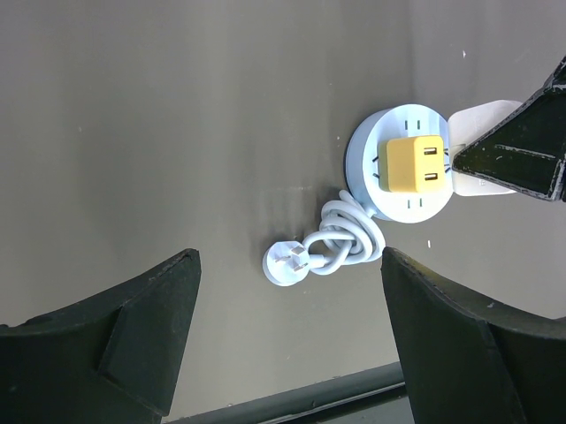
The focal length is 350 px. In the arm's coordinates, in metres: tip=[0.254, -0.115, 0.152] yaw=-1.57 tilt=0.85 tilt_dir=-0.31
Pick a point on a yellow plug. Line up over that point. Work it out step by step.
Yellow plug: pixel (411, 161)
Where the gripper would land: (236, 224)
Error right in the image ~ 0.113 m
Error up in the image ~ 0.048 m
Image right, in the arm's axes = (cos(yaw), sin(yaw)) = (cos(-1.57), sin(-1.57)) = (0.001, -1.000)
Image up, in the arm's axes = (-sin(yaw), cos(yaw)) = (1.000, 0.001)
Move = error right * image right + error up * image up = 0.113 * (0.001, -1.000) + 0.048 * (1.000, 0.001) = (0.048, -0.113) m
New position = tip + move = (0.254, -0.115) + (0.048, -0.113) = (0.302, -0.228) m
Length of the move = sqrt(0.048**2 + (-0.113)**2) = 0.123 m
Already lined up (within 0.02 m)? 0.123 >= 0.02, so no
